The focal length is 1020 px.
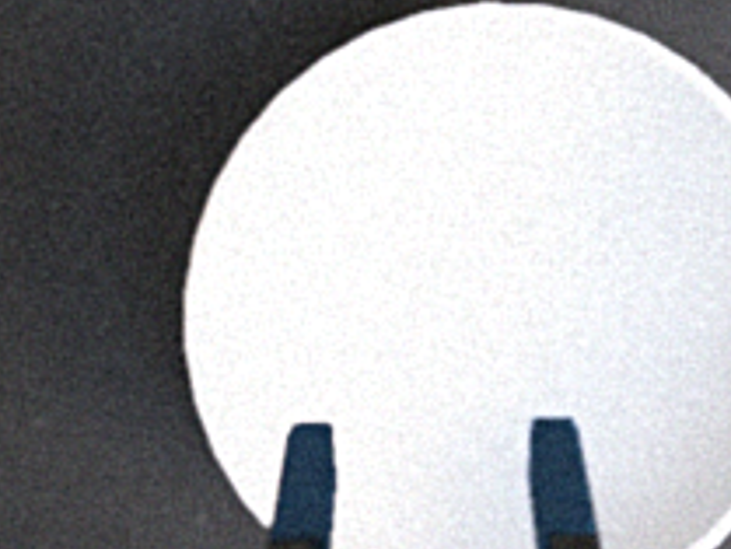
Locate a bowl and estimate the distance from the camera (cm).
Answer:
(505, 295), 33.6 cm

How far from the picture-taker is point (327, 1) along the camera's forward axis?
0.332 metres

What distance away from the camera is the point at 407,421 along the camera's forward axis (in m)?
0.341

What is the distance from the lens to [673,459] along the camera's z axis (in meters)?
0.316

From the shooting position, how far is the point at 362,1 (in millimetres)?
331
